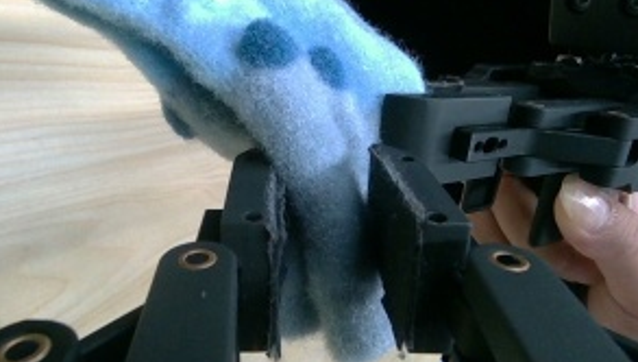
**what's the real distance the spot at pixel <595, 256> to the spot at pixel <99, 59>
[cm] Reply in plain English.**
Roughly 28.3 cm.

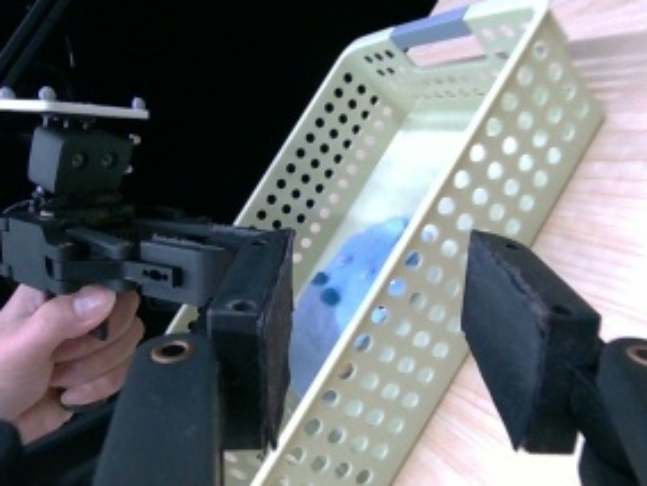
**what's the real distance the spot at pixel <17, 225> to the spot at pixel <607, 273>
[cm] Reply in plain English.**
Roughly 27.4 cm.

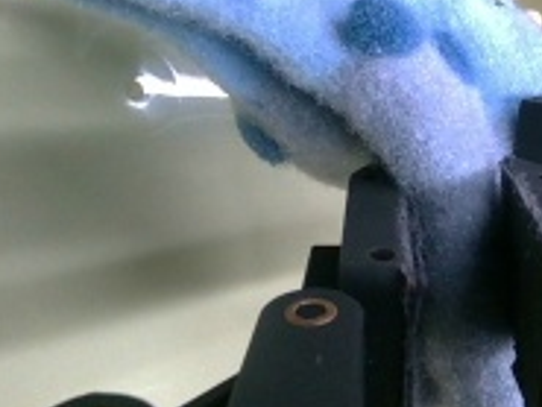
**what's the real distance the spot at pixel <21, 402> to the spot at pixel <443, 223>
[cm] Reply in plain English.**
Roughly 10.2 cm.

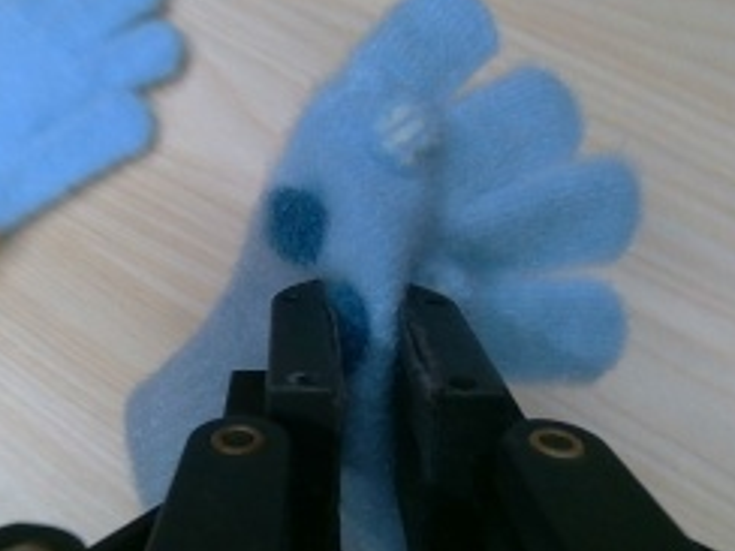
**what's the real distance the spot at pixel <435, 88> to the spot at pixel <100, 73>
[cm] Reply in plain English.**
Roughly 14.4 cm.

